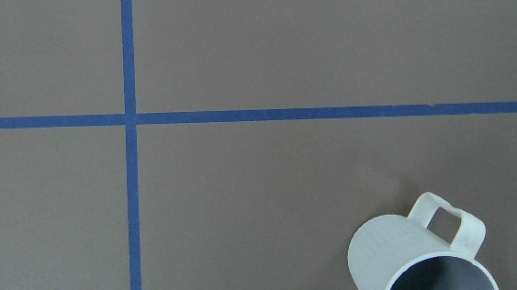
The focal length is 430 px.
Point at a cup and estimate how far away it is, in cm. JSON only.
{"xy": [401, 265], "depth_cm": 28.9}
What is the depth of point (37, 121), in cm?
38.1
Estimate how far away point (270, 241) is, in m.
0.382
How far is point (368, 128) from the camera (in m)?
0.381
